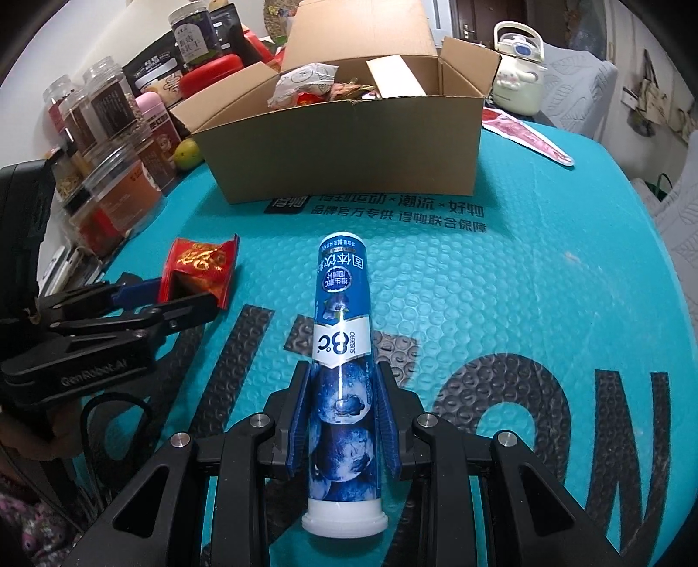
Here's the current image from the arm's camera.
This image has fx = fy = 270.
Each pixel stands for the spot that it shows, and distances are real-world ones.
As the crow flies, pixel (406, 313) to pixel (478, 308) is 0.042 metres.
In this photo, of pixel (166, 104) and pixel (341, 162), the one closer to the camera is pixel (341, 162).
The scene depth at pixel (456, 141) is 0.153 metres.
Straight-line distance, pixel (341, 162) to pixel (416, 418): 0.180 metres.
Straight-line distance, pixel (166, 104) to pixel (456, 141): 0.454 metres.
